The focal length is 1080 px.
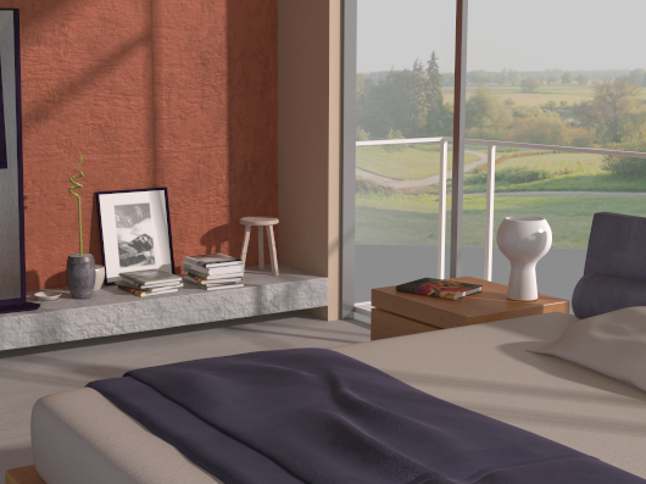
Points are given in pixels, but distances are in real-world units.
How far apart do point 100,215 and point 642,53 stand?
60.2ft

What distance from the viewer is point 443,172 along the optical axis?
6972mm

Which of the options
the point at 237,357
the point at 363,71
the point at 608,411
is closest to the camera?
the point at 608,411

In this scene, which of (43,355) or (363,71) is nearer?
(43,355)

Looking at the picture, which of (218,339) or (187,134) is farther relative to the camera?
(187,134)

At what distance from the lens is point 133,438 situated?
2855 millimetres

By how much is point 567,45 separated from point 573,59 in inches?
11.8

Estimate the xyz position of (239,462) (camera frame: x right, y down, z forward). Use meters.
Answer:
(-0.21, 0.54, 2.65)

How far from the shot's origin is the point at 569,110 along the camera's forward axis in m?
22.8

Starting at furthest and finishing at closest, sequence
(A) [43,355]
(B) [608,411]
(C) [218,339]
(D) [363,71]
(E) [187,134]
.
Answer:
(D) [363,71] > (E) [187,134] > (C) [218,339] > (A) [43,355] > (B) [608,411]

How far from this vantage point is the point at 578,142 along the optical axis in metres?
22.9

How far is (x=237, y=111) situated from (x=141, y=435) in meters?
4.09

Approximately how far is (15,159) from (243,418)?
3.09m

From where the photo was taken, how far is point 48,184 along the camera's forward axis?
20.1ft

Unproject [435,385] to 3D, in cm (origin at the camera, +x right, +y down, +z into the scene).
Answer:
(34, 44, 337)

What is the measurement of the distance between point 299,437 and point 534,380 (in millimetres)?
963

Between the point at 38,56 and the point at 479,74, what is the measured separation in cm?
1777

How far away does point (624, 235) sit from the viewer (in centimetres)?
426

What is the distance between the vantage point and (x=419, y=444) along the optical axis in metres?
2.75

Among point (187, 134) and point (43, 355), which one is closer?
point (43, 355)

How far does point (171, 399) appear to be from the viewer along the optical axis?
10.4 ft

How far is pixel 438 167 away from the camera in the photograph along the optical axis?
23305 mm

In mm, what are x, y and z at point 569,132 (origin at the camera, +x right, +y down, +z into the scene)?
(5070, -2267, 22915)
